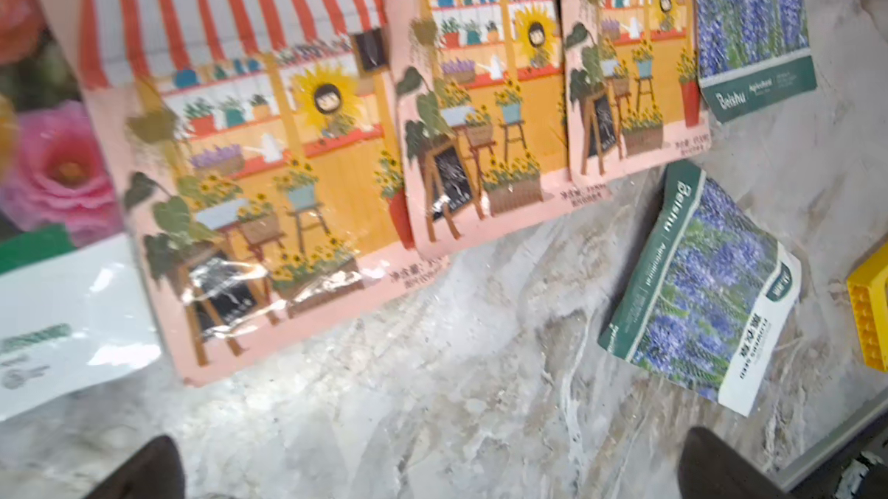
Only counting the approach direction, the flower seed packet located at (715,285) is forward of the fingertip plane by 18.6 centimetres.
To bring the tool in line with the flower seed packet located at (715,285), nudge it right.
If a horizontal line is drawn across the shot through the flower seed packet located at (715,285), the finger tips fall below it.
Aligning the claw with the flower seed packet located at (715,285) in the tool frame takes 17.6 centimetres right and 10.9 centimetres down.
